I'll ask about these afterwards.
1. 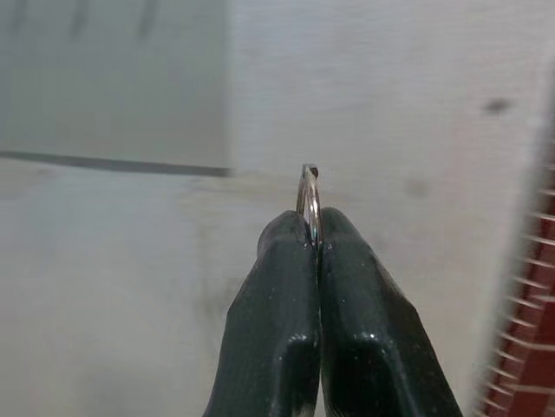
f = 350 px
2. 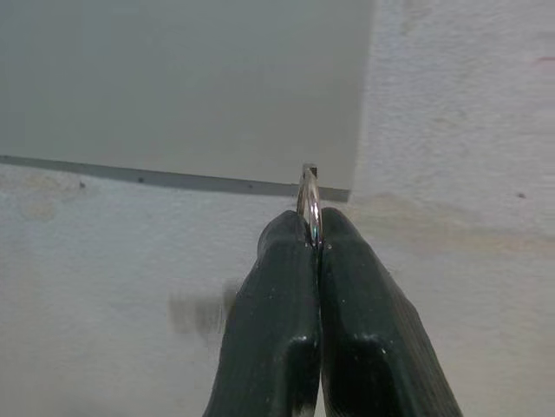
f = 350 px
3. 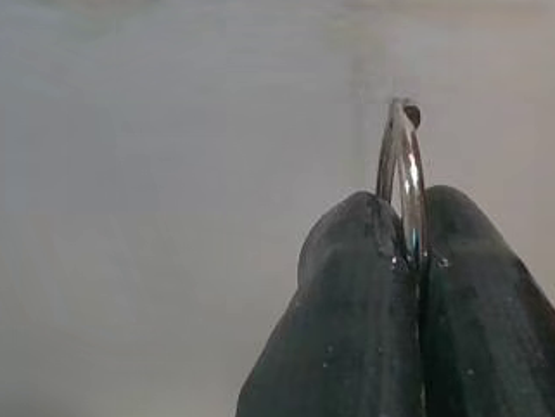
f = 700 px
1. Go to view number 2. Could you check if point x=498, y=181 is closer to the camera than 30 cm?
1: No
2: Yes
2
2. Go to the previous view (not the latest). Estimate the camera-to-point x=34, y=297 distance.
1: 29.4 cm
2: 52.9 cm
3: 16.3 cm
1
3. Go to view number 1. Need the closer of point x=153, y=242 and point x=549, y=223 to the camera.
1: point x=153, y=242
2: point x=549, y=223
2
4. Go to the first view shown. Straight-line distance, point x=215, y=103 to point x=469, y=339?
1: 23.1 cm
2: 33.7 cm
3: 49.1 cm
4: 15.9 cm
2
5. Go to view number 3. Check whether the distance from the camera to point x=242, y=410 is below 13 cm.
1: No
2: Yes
2
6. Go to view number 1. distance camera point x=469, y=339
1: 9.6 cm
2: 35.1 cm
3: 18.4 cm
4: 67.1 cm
2
